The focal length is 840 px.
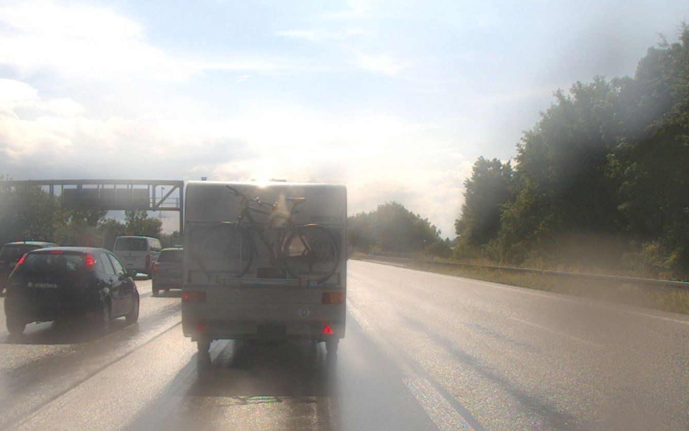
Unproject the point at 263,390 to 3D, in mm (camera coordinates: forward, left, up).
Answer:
(8936, 875, -1798)

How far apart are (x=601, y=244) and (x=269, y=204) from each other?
32669 mm

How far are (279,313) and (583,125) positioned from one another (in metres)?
34.7

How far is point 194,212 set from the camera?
35.1 ft

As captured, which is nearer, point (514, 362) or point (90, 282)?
point (514, 362)

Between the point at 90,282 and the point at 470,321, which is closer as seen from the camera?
the point at 90,282

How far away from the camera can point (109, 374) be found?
9951 mm

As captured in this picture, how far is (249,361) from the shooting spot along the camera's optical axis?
11.1m

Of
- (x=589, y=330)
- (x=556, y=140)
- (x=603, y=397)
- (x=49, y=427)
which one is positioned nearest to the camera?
(x=49, y=427)

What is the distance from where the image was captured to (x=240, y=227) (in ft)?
34.3

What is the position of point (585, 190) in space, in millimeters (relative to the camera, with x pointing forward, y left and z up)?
(42794, -12255, 1184)

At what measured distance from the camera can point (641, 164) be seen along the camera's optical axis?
107ft

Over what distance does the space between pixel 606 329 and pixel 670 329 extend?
5.08ft

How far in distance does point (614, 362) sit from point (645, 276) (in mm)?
22188

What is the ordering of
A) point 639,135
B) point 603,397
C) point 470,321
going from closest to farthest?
point 603,397
point 470,321
point 639,135

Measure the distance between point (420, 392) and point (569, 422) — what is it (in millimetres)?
1866

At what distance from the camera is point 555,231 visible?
46.6 m

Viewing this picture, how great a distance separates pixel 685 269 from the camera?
29718 millimetres

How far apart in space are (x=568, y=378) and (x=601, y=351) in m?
2.97

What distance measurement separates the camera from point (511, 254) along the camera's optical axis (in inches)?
2046

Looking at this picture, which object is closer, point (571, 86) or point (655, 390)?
point (655, 390)

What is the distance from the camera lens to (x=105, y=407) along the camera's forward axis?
26.0ft

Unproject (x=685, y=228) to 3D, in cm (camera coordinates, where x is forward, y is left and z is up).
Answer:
(3013, -1221, -45)
